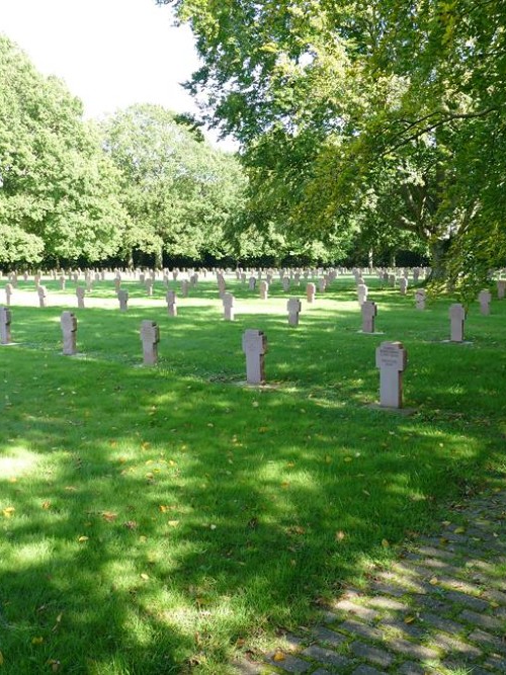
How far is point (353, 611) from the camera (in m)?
3.65
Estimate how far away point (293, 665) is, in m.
3.17
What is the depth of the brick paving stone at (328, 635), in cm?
340.8
